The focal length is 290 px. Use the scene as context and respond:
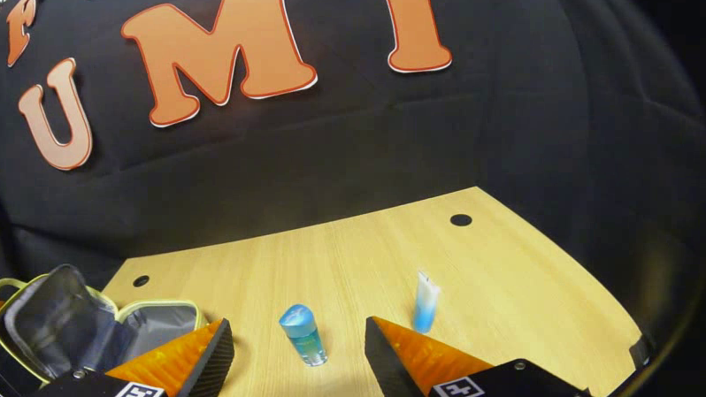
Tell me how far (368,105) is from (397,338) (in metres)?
0.57

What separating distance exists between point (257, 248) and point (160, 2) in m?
0.72

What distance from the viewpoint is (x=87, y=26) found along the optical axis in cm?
29.8

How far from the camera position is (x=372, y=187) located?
0.72m

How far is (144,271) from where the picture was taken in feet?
2.02

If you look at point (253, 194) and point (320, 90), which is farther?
point (253, 194)

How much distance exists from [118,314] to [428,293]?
56.1 centimetres

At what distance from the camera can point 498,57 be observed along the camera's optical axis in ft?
1.95

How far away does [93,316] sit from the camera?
333 millimetres

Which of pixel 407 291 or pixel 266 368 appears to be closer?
pixel 266 368

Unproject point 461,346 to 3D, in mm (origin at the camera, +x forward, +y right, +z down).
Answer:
(358, 179, 247)

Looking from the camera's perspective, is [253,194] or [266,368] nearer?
[266,368]

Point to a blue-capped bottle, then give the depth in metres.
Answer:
[303, 334], 0.310 metres

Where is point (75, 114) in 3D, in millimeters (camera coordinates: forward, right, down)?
(389, -615, -232)

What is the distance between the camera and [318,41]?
500mm

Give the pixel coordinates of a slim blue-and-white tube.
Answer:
(426, 301)

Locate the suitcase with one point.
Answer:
[78, 321]

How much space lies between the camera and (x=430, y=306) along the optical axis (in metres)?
0.37

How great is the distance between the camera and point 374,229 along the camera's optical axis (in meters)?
0.70
